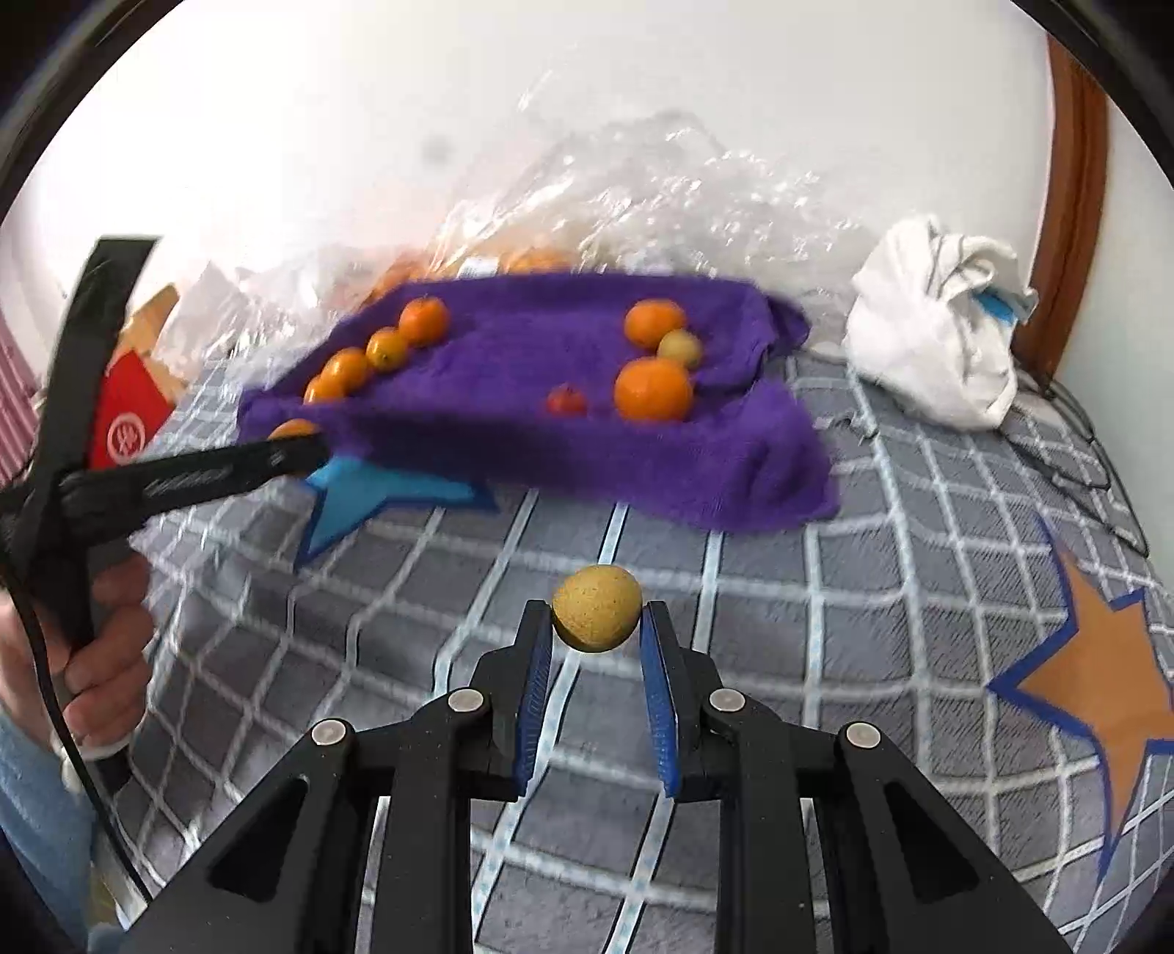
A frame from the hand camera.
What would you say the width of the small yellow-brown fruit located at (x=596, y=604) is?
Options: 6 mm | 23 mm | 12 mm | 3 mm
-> 23 mm
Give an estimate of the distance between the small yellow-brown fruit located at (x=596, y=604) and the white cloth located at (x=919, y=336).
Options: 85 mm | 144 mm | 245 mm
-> 245 mm
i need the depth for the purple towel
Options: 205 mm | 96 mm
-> 205 mm
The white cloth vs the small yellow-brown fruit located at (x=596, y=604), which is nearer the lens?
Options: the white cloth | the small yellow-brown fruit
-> the small yellow-brown fruit
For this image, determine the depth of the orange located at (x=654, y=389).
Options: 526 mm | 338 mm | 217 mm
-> 217 mm
